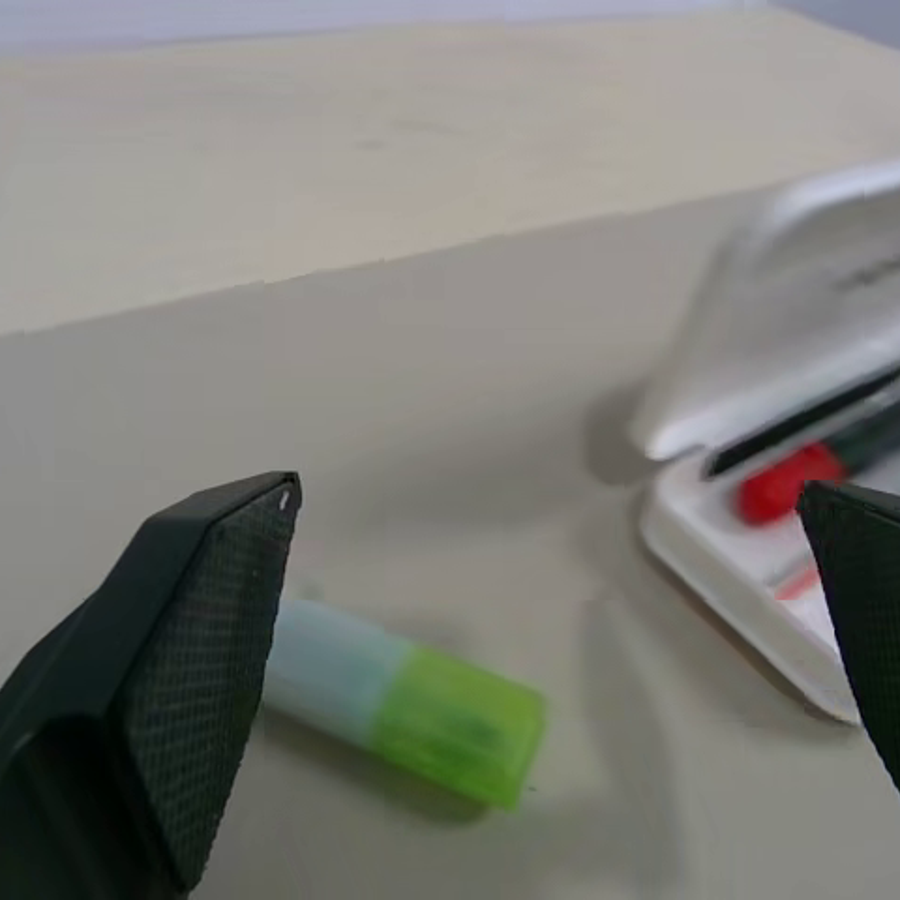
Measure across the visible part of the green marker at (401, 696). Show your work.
True size ~ 2.3 cm
Opposite edges: (377, 757), (422, 647)
Size in the image = sqrt((422 - 377)**2 + (757 - 647)**2) = 119 px
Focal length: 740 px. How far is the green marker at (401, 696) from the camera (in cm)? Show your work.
Depth = focal length * true size / size in the image = 740 * 2.3 / 119 = 14.3 cm
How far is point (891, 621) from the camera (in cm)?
8.0
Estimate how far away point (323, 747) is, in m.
0.152
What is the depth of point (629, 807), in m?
0.148
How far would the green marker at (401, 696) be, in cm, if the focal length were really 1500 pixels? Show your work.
Depth = focal length * true size / size in the image = 1500 * 2.3 / 119 = 29.0 cm
